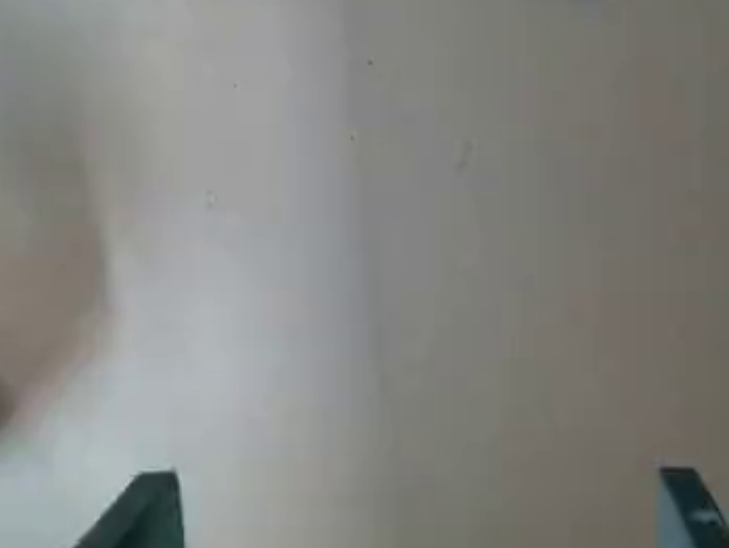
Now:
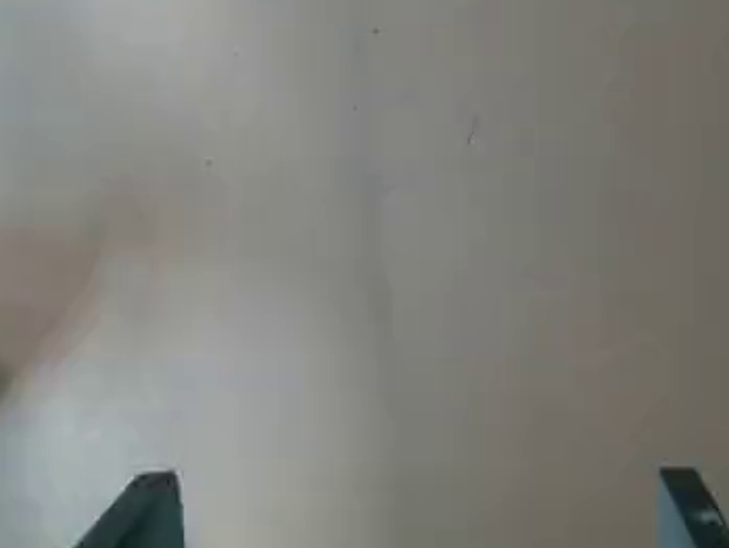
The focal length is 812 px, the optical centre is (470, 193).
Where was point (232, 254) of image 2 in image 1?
[231, 276]
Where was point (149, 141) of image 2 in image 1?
[150, 167]
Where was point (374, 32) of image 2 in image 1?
[369, 60]
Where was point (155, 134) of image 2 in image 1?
[156, 161]
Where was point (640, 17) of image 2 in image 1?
[627, 44]
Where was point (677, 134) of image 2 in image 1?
[665, 157]
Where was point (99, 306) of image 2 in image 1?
[100, 329]
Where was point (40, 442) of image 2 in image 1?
[42, 463]
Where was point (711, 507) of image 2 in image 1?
on the gripper
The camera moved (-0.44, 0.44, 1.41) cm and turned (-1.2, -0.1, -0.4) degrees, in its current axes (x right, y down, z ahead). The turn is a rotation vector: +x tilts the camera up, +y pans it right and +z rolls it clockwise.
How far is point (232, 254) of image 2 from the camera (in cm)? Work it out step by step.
In image 1: (231, 276)
Lens distortion: small
Without the rotation = (231, 276) rotated by (1.2, 0.1, 0.4) degrees = (232, 257)
Shift in y = 257 − 254 = 3 px, too small to triangulate
Depth by eye ≈ 60.2 cm
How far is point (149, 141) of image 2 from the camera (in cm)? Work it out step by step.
In image 1: (150, 167)
Lens distortion: small
Without the rotation = (150, 167) rotated by (1.2, 0.1, 0.4) degrees = (152, 148)
Shift in y = 148 − 141 = 7 px, too small to triangulate
Depth by eye ≈ 59.3 cm
